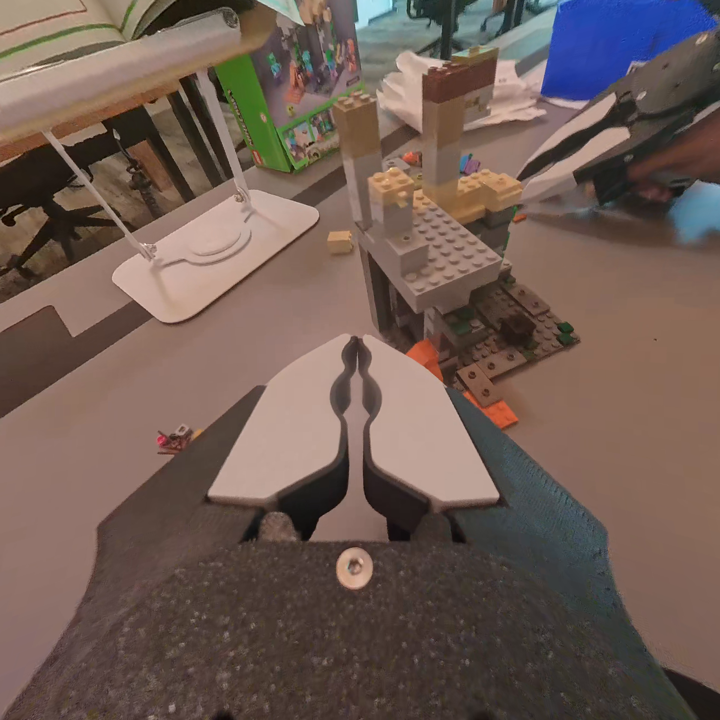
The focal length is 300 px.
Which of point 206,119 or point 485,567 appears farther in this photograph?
point 206,119

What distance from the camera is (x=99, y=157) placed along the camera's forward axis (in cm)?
120.8

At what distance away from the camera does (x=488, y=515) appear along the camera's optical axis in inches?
2.41

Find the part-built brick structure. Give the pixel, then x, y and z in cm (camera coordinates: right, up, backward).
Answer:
(440, 248), at (4.3, 5.9, -16.1)

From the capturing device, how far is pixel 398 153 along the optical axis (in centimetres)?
45.1

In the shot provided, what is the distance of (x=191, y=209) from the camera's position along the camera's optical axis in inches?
17.30

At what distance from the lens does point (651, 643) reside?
0.441 feet

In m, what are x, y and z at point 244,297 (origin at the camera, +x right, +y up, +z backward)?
(-0.119, 0.065, -0.312)

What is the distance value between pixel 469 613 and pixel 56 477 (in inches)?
11.93

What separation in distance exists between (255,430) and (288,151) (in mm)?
479

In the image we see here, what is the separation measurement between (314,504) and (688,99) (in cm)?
35.7

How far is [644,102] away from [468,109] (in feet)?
0.663

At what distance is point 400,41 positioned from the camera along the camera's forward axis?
12.208 ft

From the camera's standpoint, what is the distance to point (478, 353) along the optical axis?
0.754 feet

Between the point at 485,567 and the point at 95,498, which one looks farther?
the point at 95,498

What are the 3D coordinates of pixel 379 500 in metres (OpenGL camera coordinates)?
(0.005, -0.034, -0.072)

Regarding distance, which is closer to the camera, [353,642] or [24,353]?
[353,642]

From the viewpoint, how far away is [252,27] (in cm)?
27.6
